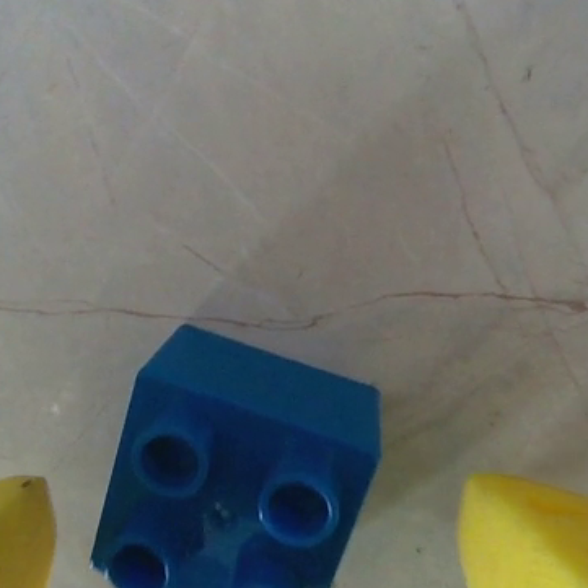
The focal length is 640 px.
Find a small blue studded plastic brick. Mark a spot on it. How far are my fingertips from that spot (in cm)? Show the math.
Where the fingertips would meet: at (255, 508), depth ≈ 9.3 cm
Small blue studded plastic brick: at (240, 484), depth ≈ 8.2 cm
Ahead = object depth - fingertip depth = 8.2 - 9.3 = -1.1 cm
Right of the fingertips ≈ -0.2 cm
Down from the fingertips ≈ -0.7 cm
Straight-line distance = √(ahead² + right² + down²) = √((-1.1)² + (-0.2)² + (-0.7)²) = 1.3 cm
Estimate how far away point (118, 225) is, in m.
0.10
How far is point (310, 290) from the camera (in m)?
0.09
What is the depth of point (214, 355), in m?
0.09
